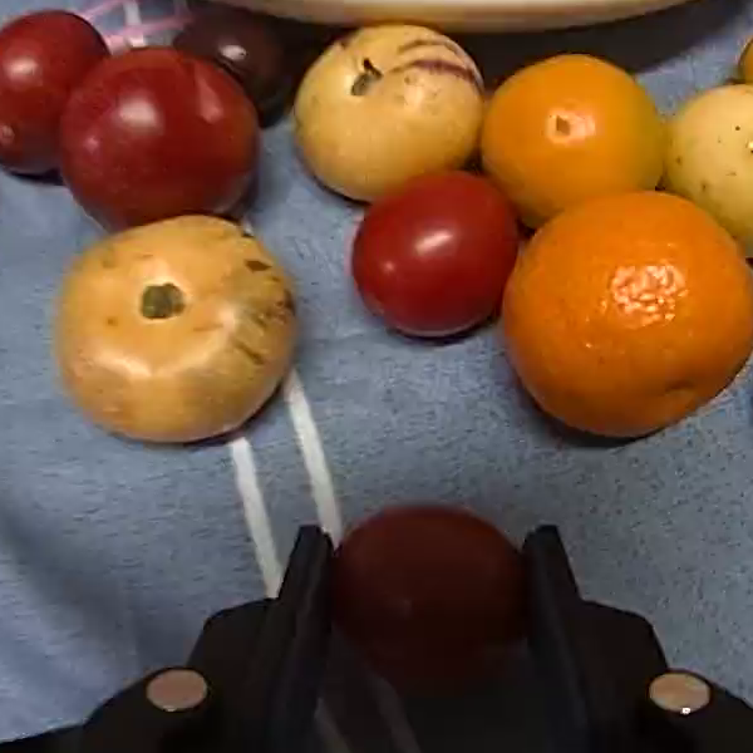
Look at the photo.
Q: I'm curious how wide the small orange fruit near x=629, y=309 is.
A: 4.4 cm
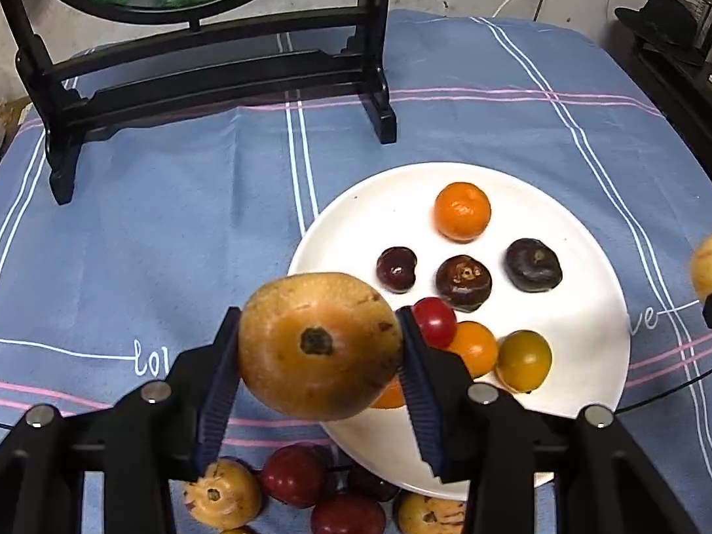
Q: I'm curious how wide the brownish-yellow fruit near x=319, y=340 is.
A: 4.3 cm
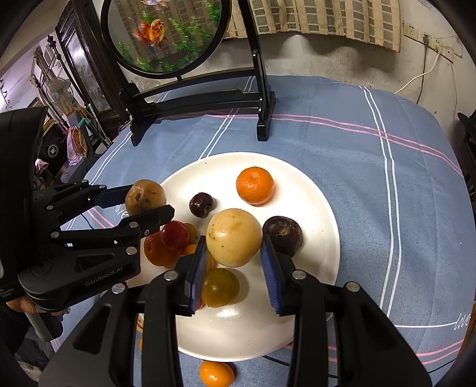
Q: I'm curious how wide the pale yellow round fruit near x=233, y=231 is.
A: 3.4 cm
